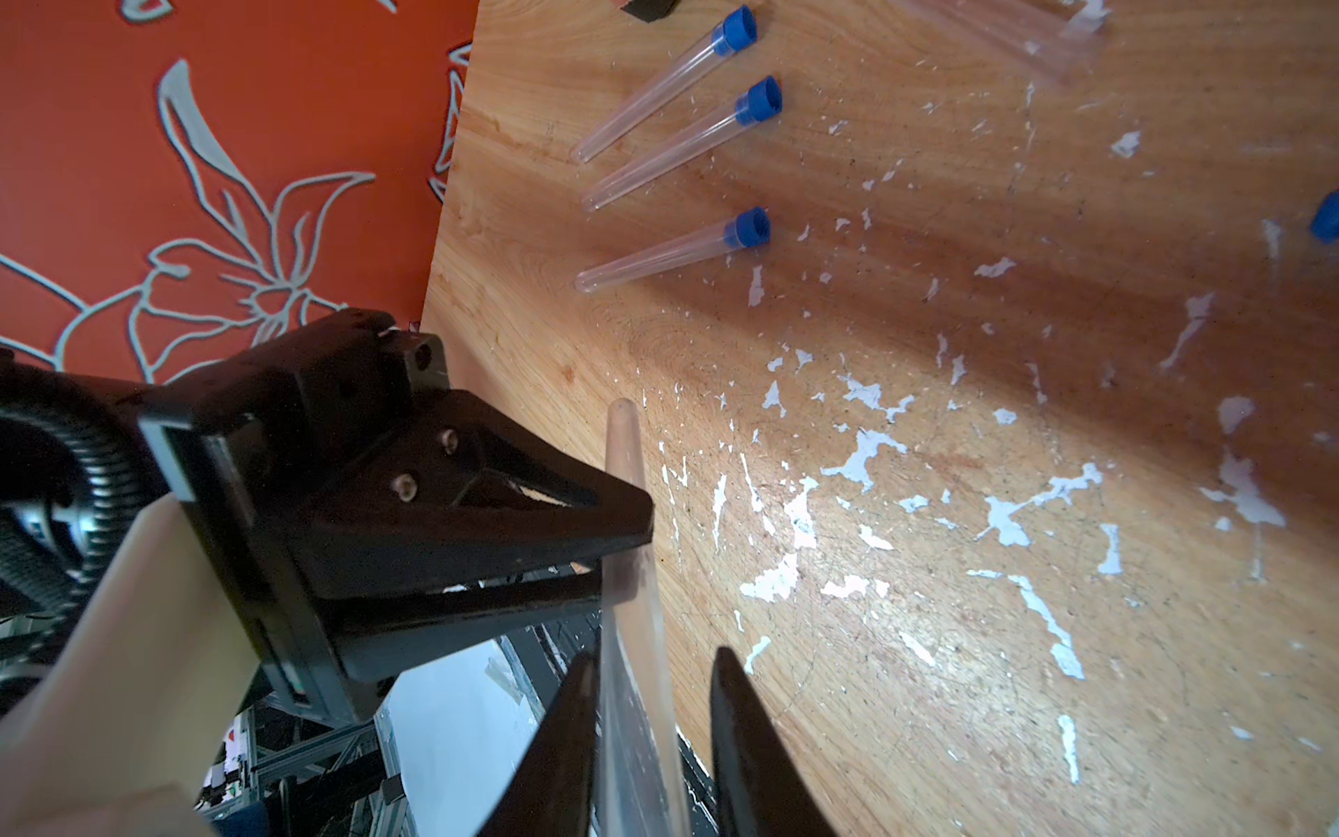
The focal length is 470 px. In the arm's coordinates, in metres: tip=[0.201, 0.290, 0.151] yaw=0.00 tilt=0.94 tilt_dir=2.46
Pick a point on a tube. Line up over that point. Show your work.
Tube: at (746, 231)
Going straight down, the gripper lands at: (903, 563)
Gap right in the picture ≈ -0.063 m
Gap up in the picture ≈ 0.141 m
Picture right, in the arm's axes = (cos(yaw), sin(yaw)) = (cos(0.00), sin(0.00)) = (1.000, 0.000)
Picture up, in the arm's axes = (-sin(yaw), cos(yaw)) = (0.000, 1.000)
Move = gap right × picture right + gap up × picture up = -0.063 × (1.000, 0.000) + 0.141 × (0.000, 1.000) = (-0.063, 0.141) m
Goal = tip + move = (0.201, 0.290) + (-0.063, 0.141) = (0.138, 0.431) m
Distance to move = √((-0.063)² + 0.141²) = 0.154 m
Lined up before moving (within 0.02 m)? 0.154 ≥ 0.02, so no
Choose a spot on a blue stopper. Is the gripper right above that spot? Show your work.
Blue stopper: at (760, 102)
Going straight down, the gripper lands at: (903, 563)
Gap right in the picture ≈ -0.054 m
Gap up in the picture ≈ 0.198 m
Picture right, in the arm's axes = (cos(yaw), sin(yaw)) = (cos(0.00), sin(0.00)) = (1.000, 0.000)
Picture up, in the arm's axes = (-sin(yaw), cos(yaw)) = (0.000, 1.000)
Move = gap right × picture right + gap up × picture up = -0.054 × (1.000, 0.000) + 0.198 × (0.000, 1.000) = (-0.054, 0.198) m
Goal = tip + move = (0.201, 0.290) + (-0.054, 0.198) = (0.147, 0.488) m
Distance to move = √((-0.054)² + 0.198²) = 0.205 m
Lined up (within 0.02 m)? 0.205 ≥ 0.02, so no
